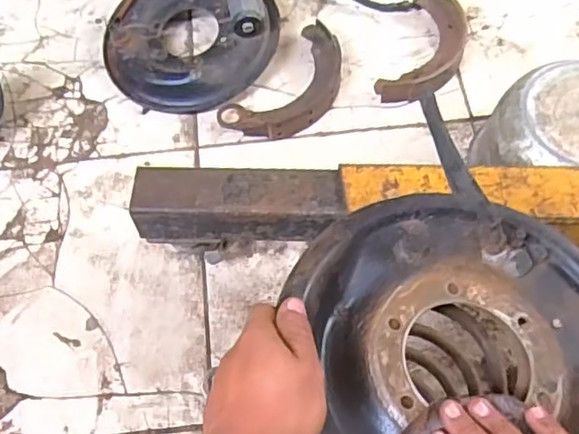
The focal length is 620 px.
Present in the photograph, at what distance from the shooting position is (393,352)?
0.423 meters

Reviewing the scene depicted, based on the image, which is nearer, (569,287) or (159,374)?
(569,287)

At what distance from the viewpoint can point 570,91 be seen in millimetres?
779

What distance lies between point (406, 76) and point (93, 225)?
0.498 meters

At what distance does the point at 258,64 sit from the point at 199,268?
0.328 meters

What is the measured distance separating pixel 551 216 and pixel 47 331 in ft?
1.979

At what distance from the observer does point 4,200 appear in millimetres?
866

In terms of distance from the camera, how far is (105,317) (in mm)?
770

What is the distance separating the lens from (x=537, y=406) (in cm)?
40.6

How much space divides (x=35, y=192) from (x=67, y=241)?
9.8cm

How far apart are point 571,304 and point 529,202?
0.699ft

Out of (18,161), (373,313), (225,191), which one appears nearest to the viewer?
(373,313)

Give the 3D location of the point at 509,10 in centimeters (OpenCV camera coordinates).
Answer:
(34.7, -32.3, 101.5)

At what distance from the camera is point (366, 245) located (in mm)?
466

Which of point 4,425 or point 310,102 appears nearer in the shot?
point 4,425

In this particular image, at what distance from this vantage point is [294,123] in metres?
0.885

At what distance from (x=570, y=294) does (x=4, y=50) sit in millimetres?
894

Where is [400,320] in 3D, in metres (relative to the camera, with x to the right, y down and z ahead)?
(0.080, 0.075, 0.439)

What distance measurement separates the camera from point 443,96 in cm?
95.4

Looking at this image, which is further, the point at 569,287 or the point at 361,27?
the point at 361,27

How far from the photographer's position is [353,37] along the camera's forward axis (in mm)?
998

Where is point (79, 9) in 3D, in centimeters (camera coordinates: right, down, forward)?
(-34.1, -33.2, 103.1)

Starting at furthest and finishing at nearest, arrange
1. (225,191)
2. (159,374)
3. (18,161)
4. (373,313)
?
(18,161) > (159,374) > (225,191) > (373,313)
